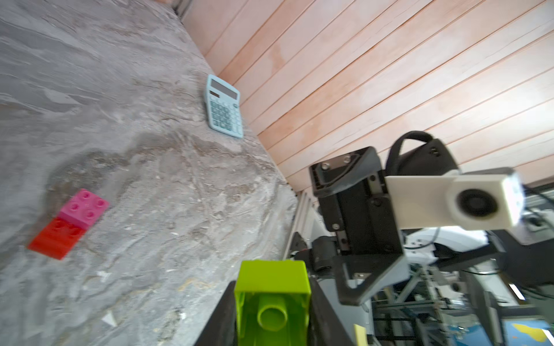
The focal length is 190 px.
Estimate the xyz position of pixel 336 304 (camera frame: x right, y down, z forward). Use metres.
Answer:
(0.202, 0.373, 0.609)

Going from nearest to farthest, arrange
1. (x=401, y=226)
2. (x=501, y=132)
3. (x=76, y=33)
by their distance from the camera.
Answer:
(x=401, y=226) < (x=76, y=33) < (x=501, y=132)

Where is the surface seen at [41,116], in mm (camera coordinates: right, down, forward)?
(-303, -75, 255)

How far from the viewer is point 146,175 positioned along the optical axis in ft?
1.076

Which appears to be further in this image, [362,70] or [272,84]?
[272,84]

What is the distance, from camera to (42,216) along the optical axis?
223mm

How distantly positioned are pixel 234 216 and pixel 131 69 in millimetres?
347

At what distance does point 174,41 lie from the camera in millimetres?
513

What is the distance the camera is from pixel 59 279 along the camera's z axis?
0.213 metres

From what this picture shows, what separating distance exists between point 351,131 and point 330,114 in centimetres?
8.5

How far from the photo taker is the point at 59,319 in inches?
7.96

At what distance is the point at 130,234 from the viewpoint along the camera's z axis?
27.8cm

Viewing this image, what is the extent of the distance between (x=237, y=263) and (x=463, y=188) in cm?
36.4

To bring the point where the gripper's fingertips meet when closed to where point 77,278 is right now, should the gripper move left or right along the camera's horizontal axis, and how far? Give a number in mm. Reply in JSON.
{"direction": "left", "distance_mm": 225}

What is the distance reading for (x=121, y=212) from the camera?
0.281 m

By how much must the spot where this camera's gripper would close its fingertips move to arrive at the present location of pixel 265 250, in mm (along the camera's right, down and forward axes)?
(-16, 117, 376)

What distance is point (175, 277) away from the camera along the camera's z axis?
0.983ft

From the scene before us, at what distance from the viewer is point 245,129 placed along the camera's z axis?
607 millimetres

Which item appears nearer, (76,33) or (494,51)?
(76,33)

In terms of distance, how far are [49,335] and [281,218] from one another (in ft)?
1.481

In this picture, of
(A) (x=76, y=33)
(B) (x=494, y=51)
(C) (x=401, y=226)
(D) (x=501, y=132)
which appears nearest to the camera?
(C) (x=401, y=226)

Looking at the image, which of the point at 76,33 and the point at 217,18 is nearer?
the point at 76,33

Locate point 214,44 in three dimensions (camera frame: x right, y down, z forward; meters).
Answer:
(-0.185, -0.400, 0.626)

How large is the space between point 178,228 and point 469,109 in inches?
29.94

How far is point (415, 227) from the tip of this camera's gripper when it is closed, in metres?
0.159

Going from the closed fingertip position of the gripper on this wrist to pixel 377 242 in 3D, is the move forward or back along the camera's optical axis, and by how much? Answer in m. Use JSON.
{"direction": "forward", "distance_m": 0.101}

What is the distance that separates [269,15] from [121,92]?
440mm
